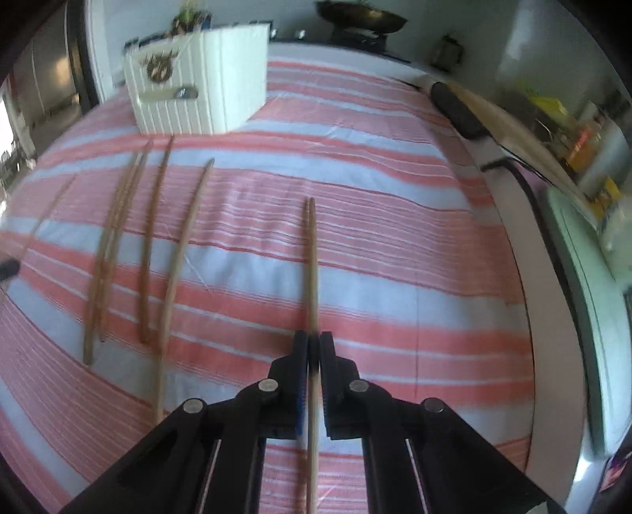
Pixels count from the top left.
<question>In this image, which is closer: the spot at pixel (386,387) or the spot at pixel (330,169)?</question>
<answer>The spot at pixel (386,387)</answer>
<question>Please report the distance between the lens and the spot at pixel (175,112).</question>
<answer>7.8 inches</answer>
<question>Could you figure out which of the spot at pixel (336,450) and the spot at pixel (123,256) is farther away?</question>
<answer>The spot at pixel (123,256)</answer>
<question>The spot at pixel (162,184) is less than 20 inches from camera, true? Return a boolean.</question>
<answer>True</answer>
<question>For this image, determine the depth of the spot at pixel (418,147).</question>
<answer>9.4 inches</answer>
